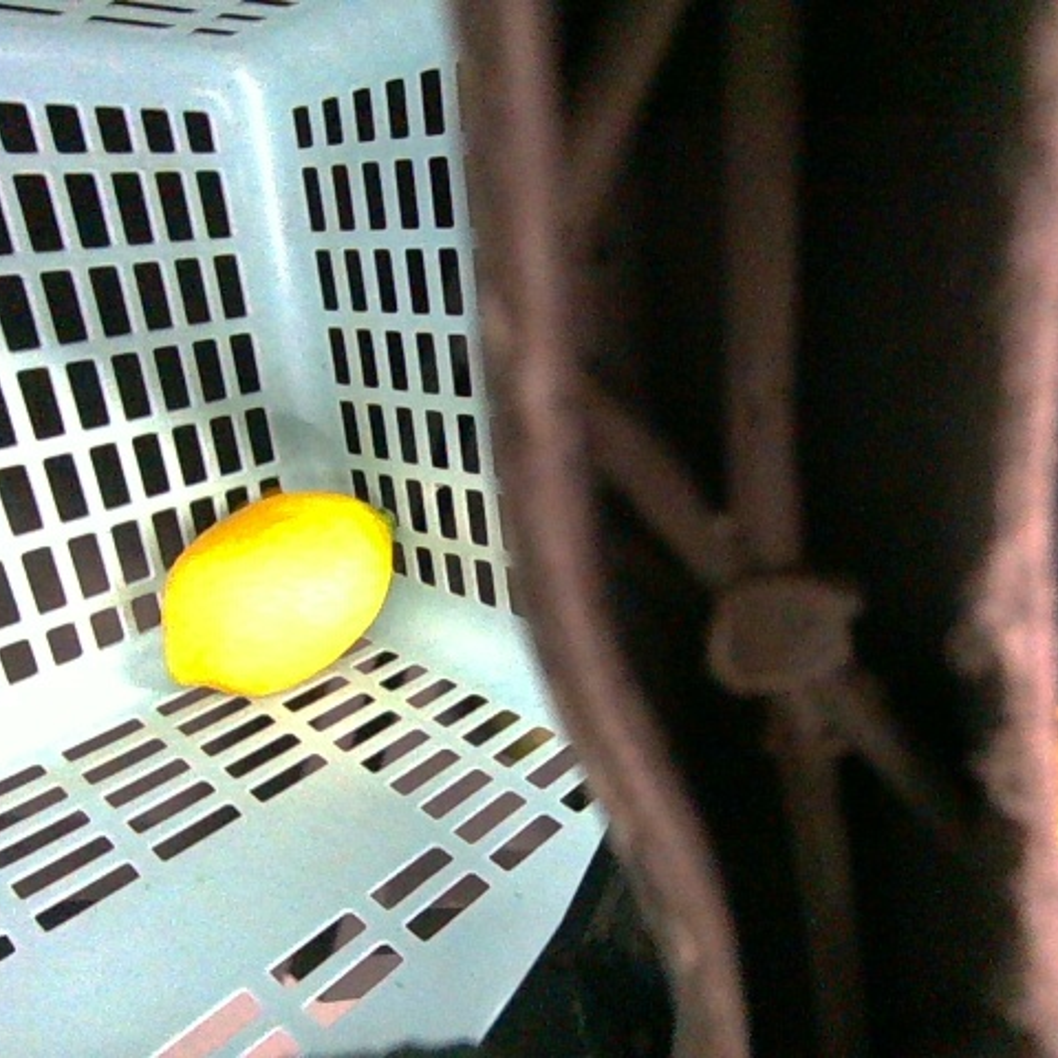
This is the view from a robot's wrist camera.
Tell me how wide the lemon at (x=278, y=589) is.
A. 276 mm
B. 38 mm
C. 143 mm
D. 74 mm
D
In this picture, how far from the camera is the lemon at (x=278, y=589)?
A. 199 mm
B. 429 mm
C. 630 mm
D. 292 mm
D
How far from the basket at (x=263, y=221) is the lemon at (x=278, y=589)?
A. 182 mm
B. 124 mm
B
